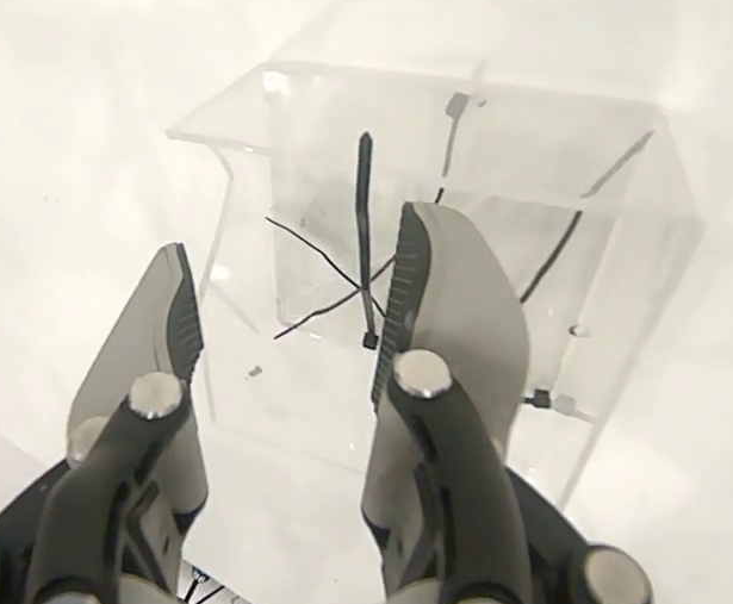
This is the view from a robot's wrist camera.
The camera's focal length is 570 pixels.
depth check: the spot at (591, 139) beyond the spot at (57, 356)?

No.

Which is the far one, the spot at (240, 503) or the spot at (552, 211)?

spot at (240, 503)

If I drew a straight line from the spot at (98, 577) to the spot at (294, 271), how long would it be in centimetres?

11.7

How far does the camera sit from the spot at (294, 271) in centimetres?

17.1

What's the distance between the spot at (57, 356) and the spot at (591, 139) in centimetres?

22.9

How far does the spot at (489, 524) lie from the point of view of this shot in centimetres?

7.3

